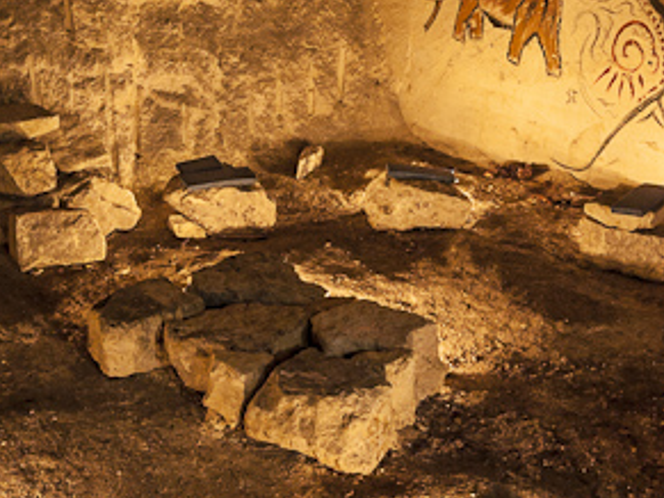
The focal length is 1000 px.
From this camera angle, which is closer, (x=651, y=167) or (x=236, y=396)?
(x=236, y=396)

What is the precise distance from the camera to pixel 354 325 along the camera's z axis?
4272 millimetres

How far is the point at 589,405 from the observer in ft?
14.3

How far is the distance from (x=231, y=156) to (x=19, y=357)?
2714 millimetres

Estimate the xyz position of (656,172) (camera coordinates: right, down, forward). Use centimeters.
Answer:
(200, -47, 620)

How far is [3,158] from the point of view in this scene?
5471 mm

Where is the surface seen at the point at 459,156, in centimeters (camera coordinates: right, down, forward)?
(94, -69, 743)

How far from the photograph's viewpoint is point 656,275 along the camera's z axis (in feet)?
18.1

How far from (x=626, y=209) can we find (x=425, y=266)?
45.3 inches

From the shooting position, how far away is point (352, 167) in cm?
709

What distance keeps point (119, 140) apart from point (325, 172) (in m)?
1.45

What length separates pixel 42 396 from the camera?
170 inches

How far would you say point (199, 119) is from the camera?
6755 millimetres

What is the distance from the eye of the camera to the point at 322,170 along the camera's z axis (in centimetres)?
705

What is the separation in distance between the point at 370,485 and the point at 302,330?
799mm

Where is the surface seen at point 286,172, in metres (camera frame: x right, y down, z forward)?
(-0.32, -0.54, 7.05)

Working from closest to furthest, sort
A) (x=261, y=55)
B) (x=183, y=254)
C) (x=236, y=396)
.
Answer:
1. (x=236, y=396)
2. (x=183, y=254)
3. (x=261, y=55)

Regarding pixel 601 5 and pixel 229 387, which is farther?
pixel 601 5

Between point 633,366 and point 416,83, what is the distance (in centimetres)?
346

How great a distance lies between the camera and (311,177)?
6919mm

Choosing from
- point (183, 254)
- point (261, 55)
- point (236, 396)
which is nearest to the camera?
point (236, 396)

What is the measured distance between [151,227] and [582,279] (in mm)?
2567

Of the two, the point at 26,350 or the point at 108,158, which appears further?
the point at 108,158
